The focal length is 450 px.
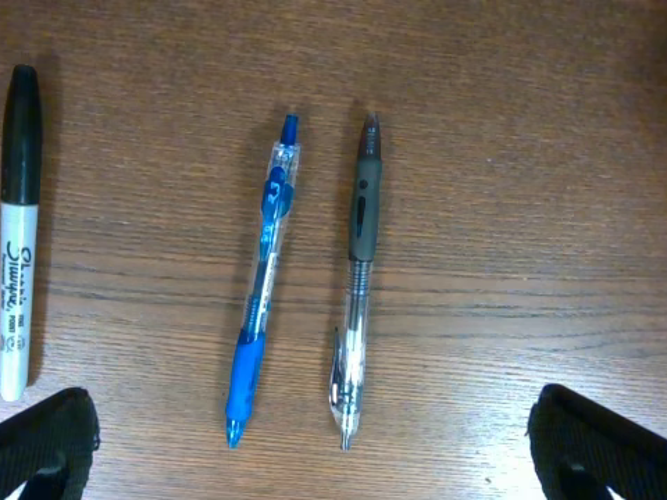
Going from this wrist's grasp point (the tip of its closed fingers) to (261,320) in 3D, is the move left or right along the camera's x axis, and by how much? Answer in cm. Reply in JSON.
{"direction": "left", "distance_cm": 2.5}

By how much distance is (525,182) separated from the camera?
18.9cm

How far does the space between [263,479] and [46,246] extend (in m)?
0.142

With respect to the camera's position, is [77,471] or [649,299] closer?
[77,471]

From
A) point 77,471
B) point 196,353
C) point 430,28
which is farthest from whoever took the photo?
point 196,353

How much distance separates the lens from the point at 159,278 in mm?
187

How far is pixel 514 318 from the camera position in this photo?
20.1 centimetres

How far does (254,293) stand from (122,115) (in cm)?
8.7

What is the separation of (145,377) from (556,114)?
20.6 centimetres

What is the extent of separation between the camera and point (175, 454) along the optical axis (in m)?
0.205

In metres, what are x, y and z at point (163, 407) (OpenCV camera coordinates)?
(-0.077, 0.071, 0.200)

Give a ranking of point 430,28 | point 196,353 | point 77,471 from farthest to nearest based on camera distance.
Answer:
1. point 196,353
2. point 430,28
3. point 77,471

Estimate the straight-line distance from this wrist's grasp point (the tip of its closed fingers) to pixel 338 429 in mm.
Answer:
123

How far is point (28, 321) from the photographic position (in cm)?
18.0

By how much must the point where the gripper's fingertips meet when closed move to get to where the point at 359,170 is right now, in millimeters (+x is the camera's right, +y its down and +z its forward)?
(14, -65, 80)

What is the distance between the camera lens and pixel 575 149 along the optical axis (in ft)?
0.614

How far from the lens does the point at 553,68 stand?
0.180m

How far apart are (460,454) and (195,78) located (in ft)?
0.667

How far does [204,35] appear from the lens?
169 millimetres

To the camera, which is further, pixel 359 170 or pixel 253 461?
pixel 253 461

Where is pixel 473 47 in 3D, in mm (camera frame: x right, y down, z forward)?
(54, -79, 176)

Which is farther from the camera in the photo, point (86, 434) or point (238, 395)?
point (238, 395)

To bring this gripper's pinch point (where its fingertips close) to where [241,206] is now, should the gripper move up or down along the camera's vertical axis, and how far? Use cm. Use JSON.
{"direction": "up", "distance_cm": 5.2}

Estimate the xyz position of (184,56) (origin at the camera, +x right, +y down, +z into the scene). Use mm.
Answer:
(-57, -74, 170)

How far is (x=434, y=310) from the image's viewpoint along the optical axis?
19.8cm

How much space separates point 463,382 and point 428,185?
0.091 metres

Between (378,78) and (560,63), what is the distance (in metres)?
0.072
